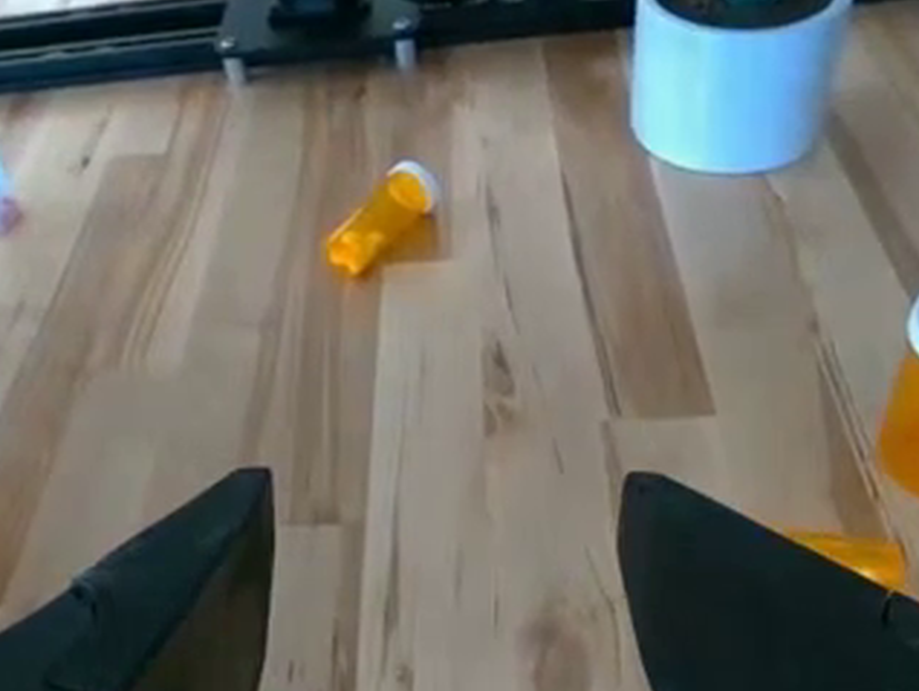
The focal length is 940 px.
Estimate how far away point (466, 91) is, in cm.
55.1
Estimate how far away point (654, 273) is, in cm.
42.2
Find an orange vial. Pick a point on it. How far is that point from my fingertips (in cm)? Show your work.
Where the fingertips would meet: pixel (465, 518), depth ≈ 11.0 cm
Orange vial: pixel (403, 200), depth ≈ 45.5 cm
Forward = object depth − fingertip depth = 45.5 − 11.0 = 34.5 cm
Right of the fingertips ≈ 0.2 cm
Down from the fingertips ≈ -9.4 cm
Straight-line distance = √(forward² + right² + down²) = √(34.5² + 0.2² + (-9.4)²) = 35.8 cm
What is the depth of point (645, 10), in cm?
44.4
